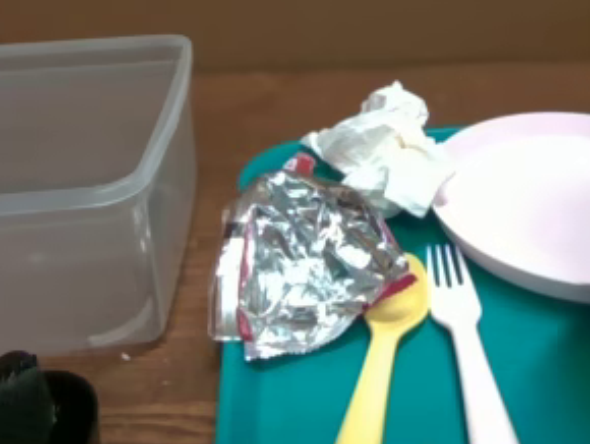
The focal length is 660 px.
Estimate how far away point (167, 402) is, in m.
0.295
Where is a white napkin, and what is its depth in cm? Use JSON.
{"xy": [391, 161], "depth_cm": 37.3}
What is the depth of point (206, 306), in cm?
34.8
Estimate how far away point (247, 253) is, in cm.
32.8
